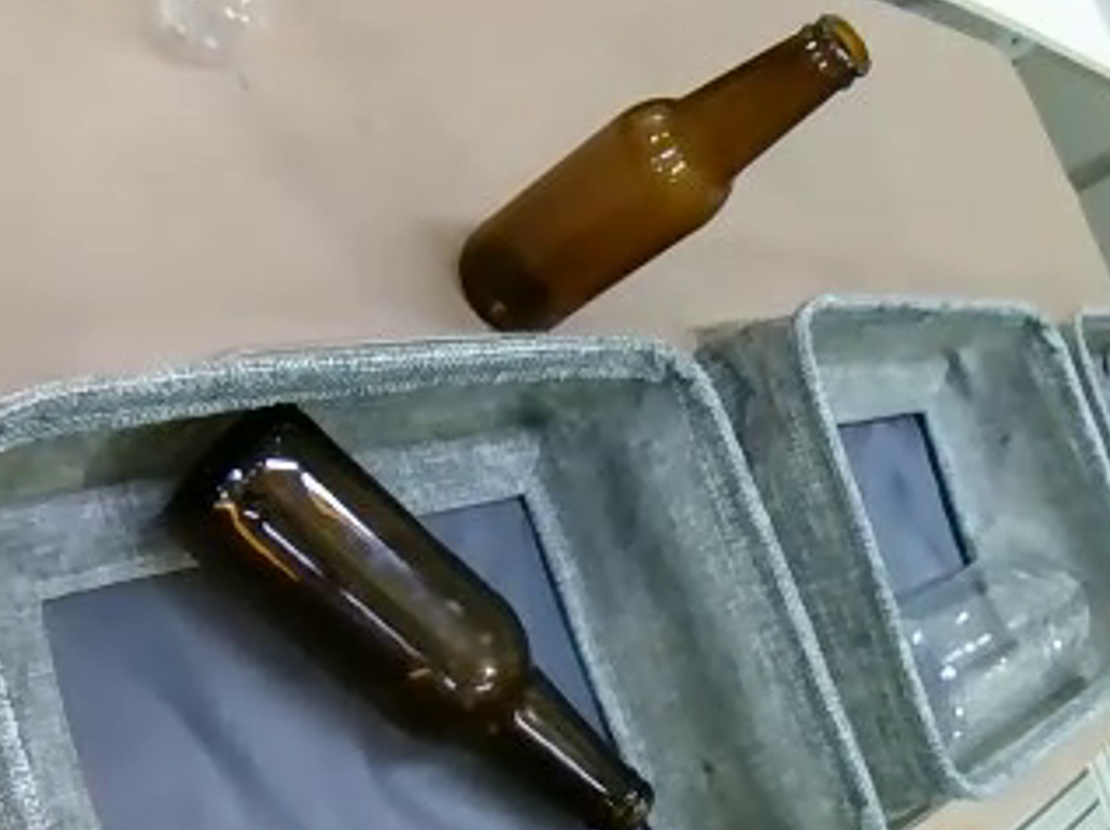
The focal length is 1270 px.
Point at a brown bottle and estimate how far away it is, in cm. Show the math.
Position in the image: (646, 180)
Endpoints: (625, 112), (702, 225)
Size in pixels = √((702 − 625)² + (225 − 112)²) = 137 px
True size ≈ 5.1 cm
Distance = focal length × true size ÷ size in pixels = 1270 × 5.1 ÷ 137 = 47.3 cm
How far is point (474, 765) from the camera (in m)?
0.439
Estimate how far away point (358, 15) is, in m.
0.516
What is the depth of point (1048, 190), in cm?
107.7
